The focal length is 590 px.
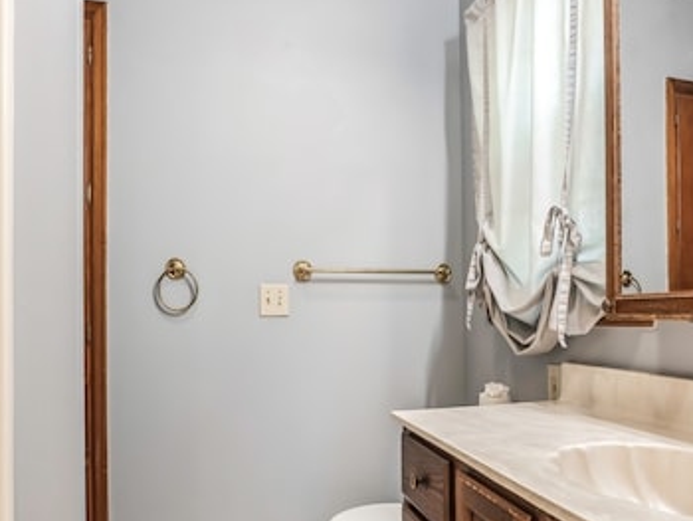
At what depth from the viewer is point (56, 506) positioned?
133 centimetres

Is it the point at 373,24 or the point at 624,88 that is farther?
the point at 373,24

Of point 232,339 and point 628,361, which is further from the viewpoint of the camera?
point 232,339

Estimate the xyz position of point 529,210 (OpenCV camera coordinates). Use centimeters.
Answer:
(55, -14, 176)

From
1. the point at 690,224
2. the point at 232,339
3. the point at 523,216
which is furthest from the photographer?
the point at 232,339

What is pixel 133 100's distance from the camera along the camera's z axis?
221cm

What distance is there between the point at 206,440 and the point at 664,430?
1.55 m

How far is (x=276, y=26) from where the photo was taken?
2.36 meters

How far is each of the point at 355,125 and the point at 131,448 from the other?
146cm

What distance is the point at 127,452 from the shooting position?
2.08 meters

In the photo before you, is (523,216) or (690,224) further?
(523,216)

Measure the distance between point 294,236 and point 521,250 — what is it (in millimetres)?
891

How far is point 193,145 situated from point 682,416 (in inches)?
70.8

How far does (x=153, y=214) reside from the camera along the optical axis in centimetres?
218

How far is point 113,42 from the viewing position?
2216 mm

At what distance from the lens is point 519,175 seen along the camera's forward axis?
1.84 m

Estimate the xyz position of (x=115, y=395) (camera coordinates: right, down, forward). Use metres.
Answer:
(-0.81, 0.48, 2.09)

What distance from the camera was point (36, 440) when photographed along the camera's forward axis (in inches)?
52.3

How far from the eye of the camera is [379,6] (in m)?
2.46

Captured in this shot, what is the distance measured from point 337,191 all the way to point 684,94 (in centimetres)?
131

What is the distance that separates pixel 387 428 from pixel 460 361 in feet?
1.36

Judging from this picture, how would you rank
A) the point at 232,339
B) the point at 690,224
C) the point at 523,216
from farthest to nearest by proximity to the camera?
the point at 232,339 > the point at 523,216 > the point at 690,224

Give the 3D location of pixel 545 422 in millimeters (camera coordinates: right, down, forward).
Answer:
(466, 382, 1319)
